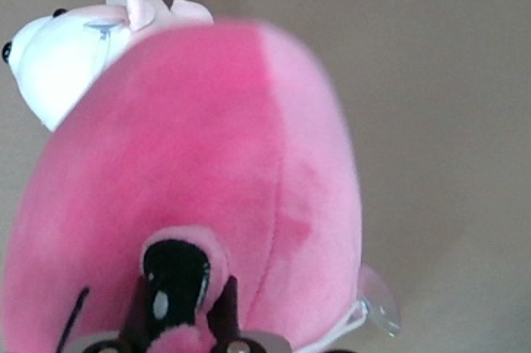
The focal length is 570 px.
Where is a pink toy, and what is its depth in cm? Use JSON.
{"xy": [208, 143], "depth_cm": 19.2}
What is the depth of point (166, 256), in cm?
16.2
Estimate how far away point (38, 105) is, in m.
0.365
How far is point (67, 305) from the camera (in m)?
0.182
